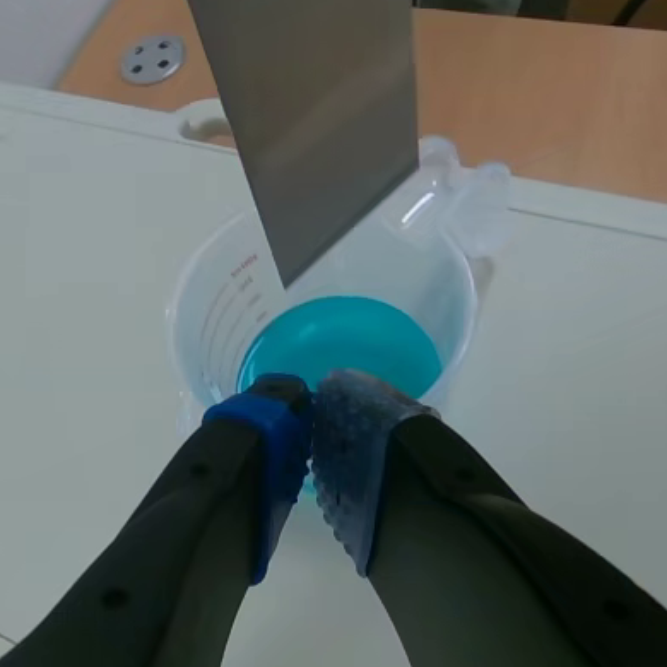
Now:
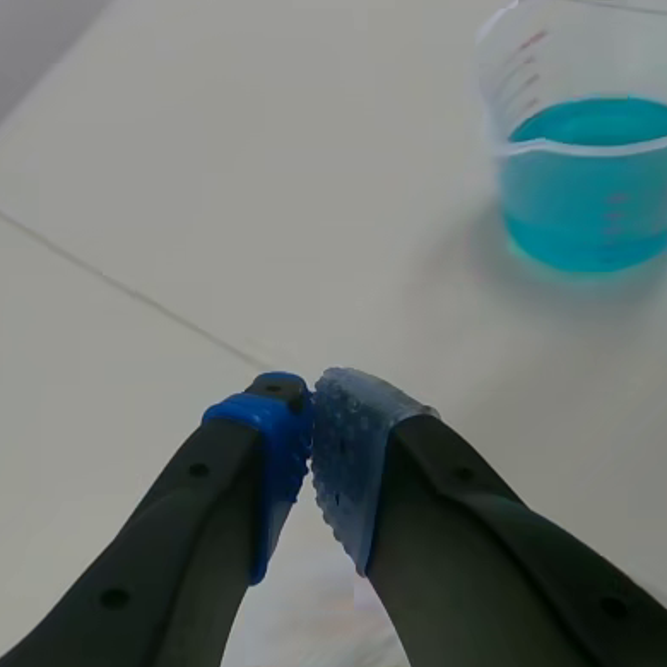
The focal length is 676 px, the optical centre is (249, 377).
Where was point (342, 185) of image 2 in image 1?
[86, 400]
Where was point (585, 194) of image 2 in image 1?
hidden
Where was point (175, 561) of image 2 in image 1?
on the gripper
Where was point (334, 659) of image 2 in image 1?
out of view
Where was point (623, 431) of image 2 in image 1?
out of view
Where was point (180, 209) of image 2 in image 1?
out of view
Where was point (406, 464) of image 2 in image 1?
on the gripper
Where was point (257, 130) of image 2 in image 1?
out of view
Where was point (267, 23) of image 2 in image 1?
out of view
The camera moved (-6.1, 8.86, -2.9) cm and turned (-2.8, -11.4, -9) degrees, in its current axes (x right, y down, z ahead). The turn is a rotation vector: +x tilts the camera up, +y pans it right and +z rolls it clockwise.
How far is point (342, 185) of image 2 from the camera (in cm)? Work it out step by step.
Same point in image 1: (86, 400)
Lens distortion: small
Corrected for the turn = (86, 400) rotated by (2.8, 11.4, 9) degrees = (224, 352)
Disparity in y = 352 - 185 = 167 px
Pixels from centre = 352 - 377 = -25 px
Depth = (focal length · move down - pixels from centre · move ahead) / disparity = (676 · 8.86 - (-25) · (-2.9)) / 167 = (5989.36 - 72.5) / 167 = 5916.86 / 167 = 35.4 cm
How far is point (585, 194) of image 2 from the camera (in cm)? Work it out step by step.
Same point in image 1: hidden, so can't triangulate
Depth ≈ 24.6 cm
